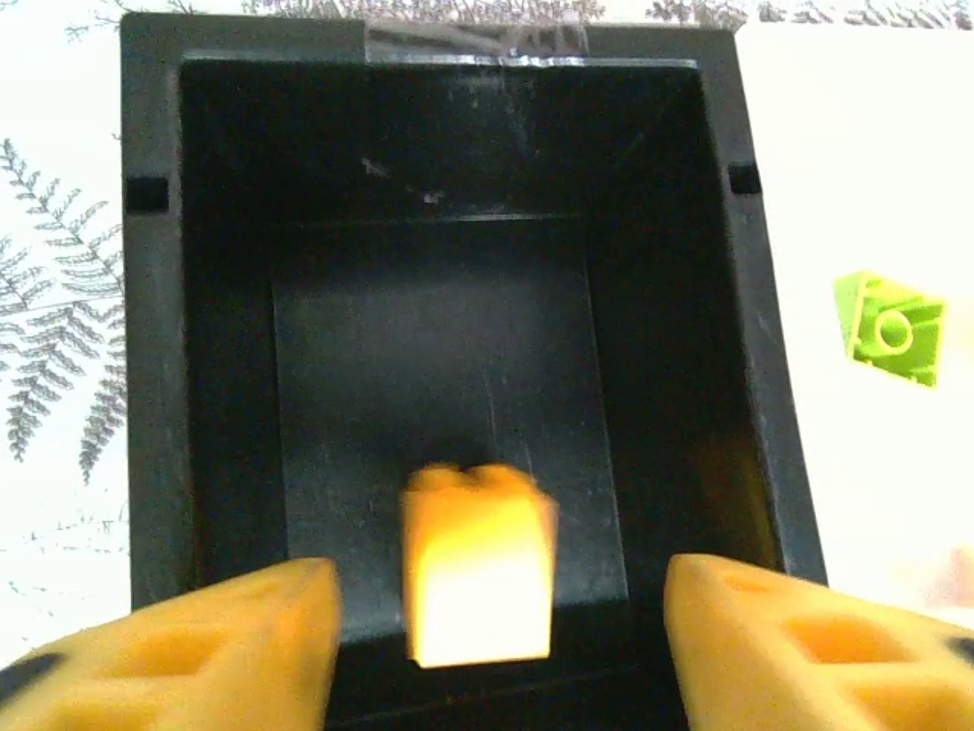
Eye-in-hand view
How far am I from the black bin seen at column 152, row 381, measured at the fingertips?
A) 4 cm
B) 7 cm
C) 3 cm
B
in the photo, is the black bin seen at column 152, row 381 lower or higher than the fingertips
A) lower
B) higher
B
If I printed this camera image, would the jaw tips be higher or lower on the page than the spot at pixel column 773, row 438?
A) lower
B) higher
A
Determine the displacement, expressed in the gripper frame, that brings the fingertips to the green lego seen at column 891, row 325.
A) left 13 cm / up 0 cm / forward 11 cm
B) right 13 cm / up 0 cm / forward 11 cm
B
